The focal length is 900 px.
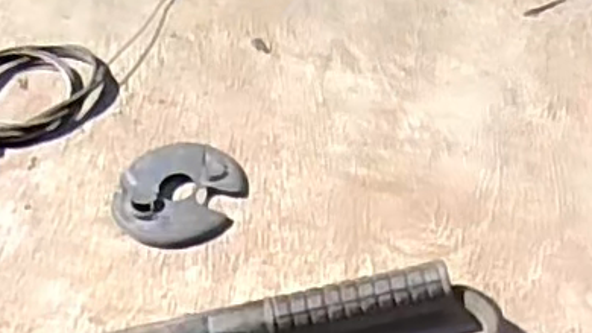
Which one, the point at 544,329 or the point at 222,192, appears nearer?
the point at 544,329

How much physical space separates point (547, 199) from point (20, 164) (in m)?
0.457

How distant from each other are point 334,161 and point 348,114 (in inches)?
2.38

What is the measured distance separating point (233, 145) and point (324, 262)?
6.04 inches

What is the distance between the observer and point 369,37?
0.897 m

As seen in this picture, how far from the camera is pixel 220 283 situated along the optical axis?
2.297 ft

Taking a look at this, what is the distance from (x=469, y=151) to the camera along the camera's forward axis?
77.3 centimetres

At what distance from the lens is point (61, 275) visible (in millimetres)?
715

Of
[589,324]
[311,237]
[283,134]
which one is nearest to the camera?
[589,324]

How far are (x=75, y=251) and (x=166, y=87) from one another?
0.199m

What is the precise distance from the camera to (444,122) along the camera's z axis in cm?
80.0

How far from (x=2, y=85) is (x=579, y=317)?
22.12 inches

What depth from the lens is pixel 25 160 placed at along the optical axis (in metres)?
0.807

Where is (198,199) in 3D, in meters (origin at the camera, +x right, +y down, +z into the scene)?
(-0.082, 0.028, 0.751)

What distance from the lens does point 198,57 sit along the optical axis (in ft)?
2.901

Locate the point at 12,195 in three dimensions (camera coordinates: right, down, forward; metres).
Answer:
(-0.245, 0.025, 0.779)

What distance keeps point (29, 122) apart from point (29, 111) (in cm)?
1.4

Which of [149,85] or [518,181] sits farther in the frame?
[149,85]

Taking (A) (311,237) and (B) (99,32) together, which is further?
(B) (99,32)

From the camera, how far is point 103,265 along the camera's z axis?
28.36 inches

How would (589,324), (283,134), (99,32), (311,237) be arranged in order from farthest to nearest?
(99,32) > (283,134) > (311,237) > (589,324)

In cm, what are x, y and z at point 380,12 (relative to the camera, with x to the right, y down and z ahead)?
(8.6, -15.7, 92.0)

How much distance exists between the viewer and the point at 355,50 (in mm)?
883
